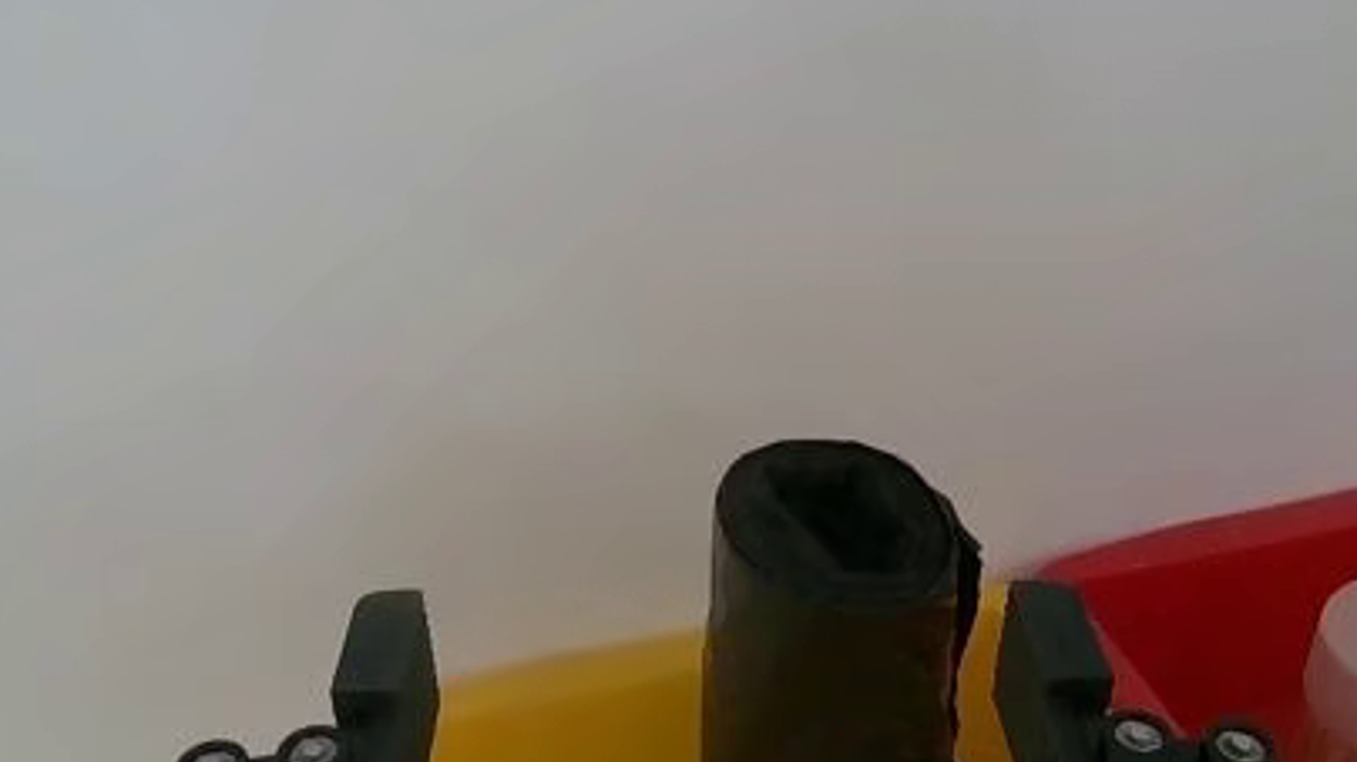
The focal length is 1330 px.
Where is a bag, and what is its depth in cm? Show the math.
Location: (838, 683)
Endpoints: (702, 669), (960, 685)
Apparent size = √((960 - 702)² + (685 - 669)²) = 258 px
True size ≈ 4.8 cm
Distance = focal length × true size / apparent size = 1330 × 4.8 / 258 = 24.7 cm
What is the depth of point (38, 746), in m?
0.322
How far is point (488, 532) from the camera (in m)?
0.318
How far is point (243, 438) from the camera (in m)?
0.287
